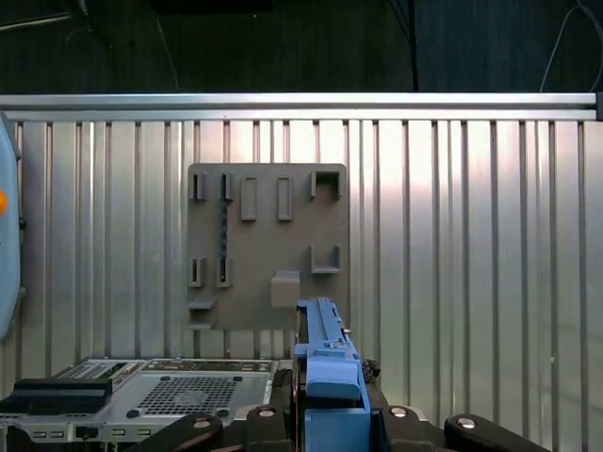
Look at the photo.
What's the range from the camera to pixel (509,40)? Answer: 131.3 centimetres from the camera.
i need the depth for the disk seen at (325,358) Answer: Somewhere near 13.5 centimetres.
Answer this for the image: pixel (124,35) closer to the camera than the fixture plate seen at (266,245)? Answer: nope
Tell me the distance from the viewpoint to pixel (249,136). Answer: Roughly 49.4 centimetres.
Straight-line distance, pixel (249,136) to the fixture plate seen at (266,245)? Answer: Roughly 14.7 centimetres in a straight line.
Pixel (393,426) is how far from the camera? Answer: 10.0 centimetres or so.
